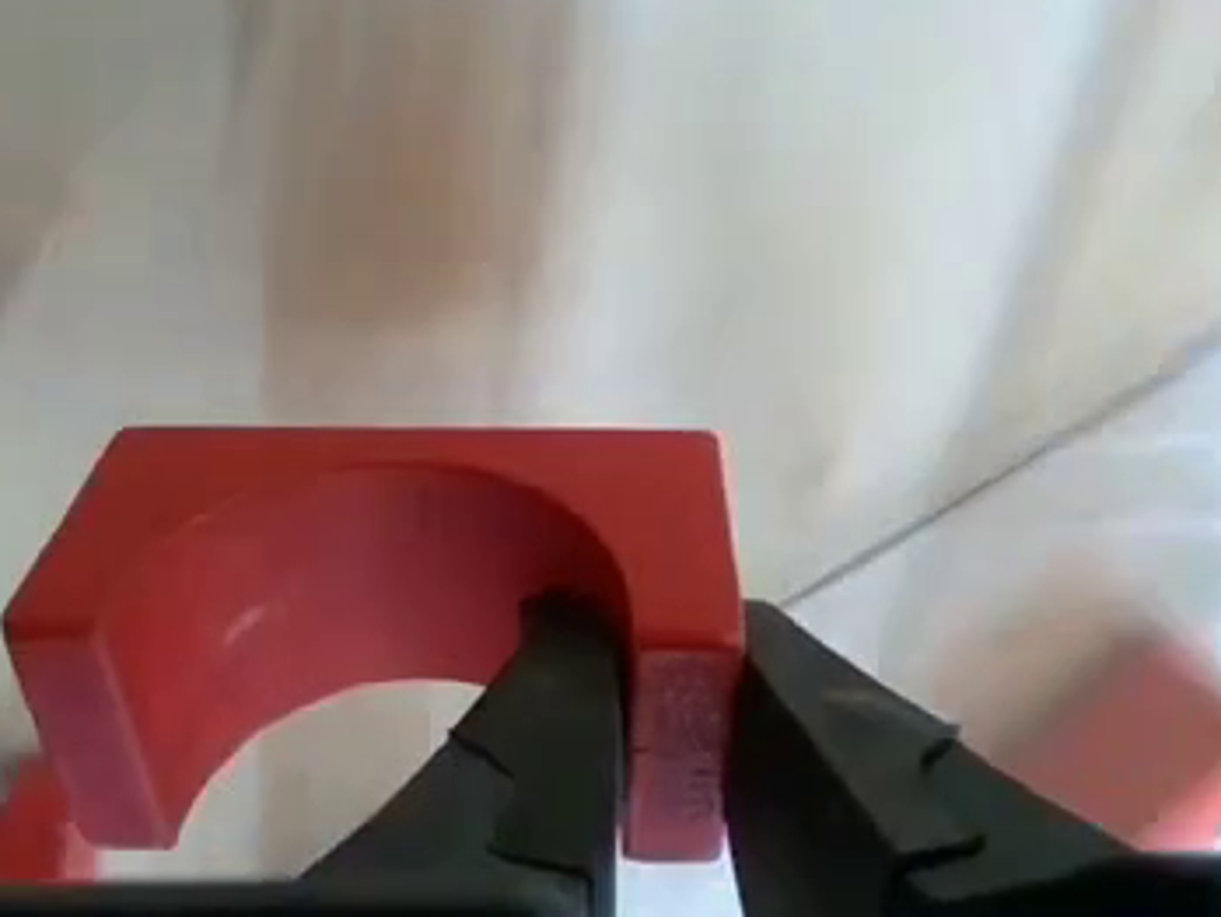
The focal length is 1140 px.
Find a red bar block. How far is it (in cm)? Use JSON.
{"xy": [281, 565], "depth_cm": 11.5}
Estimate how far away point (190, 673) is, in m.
0.112
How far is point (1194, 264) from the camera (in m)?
0.178
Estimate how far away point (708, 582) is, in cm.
9.8
